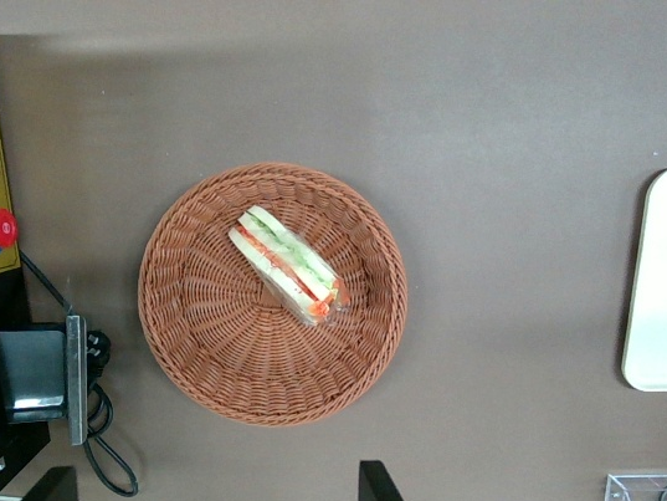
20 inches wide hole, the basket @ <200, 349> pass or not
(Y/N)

Y.

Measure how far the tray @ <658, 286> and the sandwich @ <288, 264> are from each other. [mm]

My estimate is 447 millimetres.

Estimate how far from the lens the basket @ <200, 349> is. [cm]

Approximately 58 centimetres.

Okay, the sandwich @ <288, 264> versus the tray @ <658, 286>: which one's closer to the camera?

The sandwich is nearer the lens.

